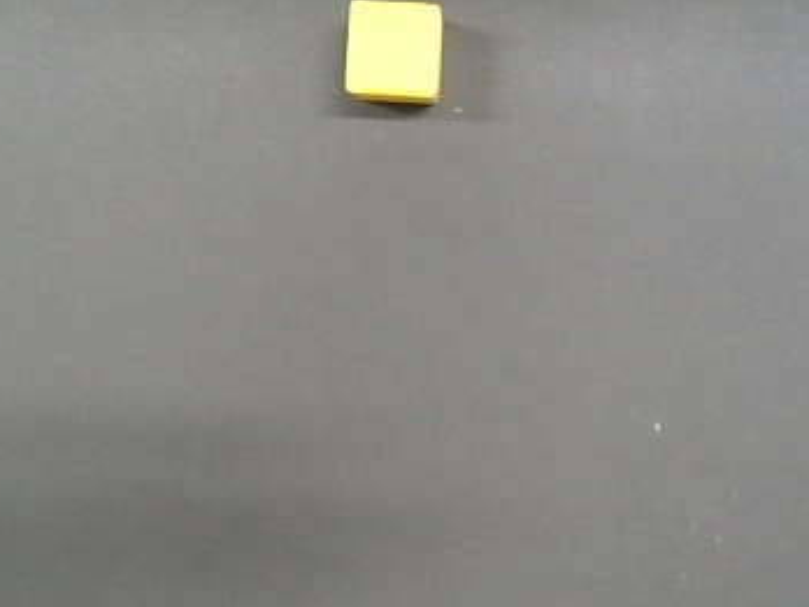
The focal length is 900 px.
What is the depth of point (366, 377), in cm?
57.4
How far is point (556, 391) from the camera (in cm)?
56.9
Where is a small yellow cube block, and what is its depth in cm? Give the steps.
Position in the image: (394, 45)
Opposite edges: (391, 100), (398, 2)
Size in the image = √((398 − 391)² + (100 − 2)²) = 98 px
Real size ≈ 5.2 cm
Depth = focal length × real size / size in the image = 900 × 5.2 / 98 = 47.8 cm
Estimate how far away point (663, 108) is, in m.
0.535
